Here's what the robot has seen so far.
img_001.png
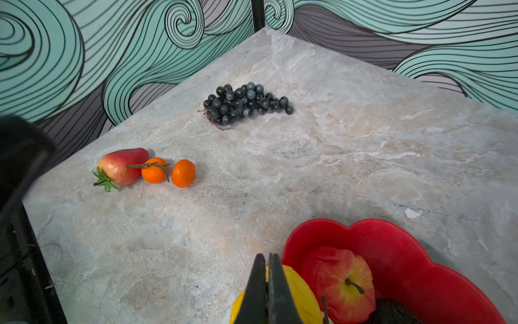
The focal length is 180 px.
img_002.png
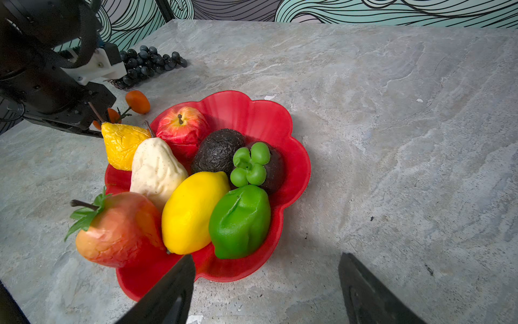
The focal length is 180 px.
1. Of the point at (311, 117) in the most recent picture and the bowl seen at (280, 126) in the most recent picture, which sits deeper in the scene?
point at (311, 117) in the most recent picture
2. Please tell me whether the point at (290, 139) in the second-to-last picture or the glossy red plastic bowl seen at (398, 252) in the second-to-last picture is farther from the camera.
point at (290, 139) in the second-to-last picture
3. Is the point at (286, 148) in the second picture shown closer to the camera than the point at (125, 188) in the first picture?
yes
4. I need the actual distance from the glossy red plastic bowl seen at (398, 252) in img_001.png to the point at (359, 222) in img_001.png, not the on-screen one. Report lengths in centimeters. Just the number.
5.3
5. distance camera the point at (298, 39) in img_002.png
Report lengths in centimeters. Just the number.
45.9
